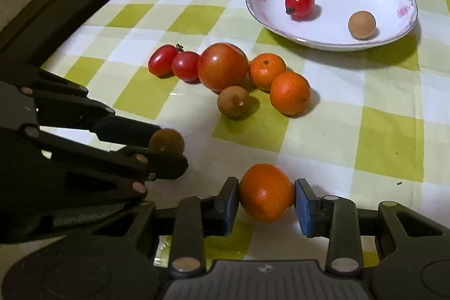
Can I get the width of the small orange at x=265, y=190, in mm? 29 millimeters
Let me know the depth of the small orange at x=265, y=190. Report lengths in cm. 13.0 centimeters
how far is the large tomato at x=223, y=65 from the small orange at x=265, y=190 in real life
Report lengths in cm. 11.7 centimeters
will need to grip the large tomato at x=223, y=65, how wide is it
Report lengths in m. 0.043 meters
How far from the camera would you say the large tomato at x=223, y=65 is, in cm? 21.0 centimeters
